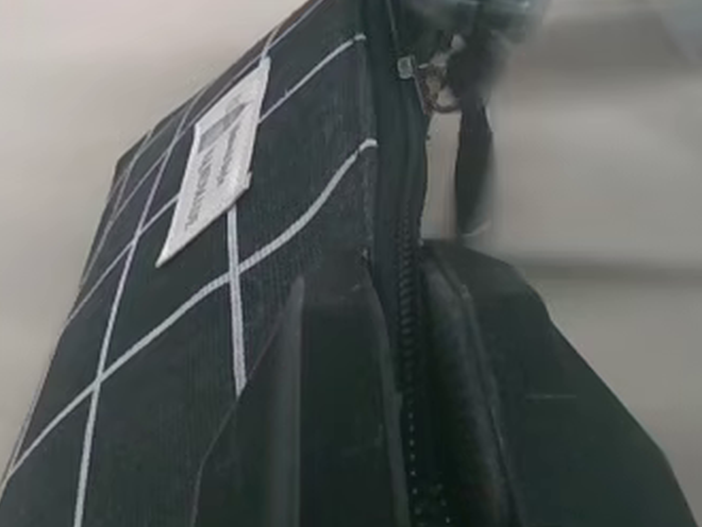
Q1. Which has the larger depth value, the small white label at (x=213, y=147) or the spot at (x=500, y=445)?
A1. The small white label at (x=213, y=147)

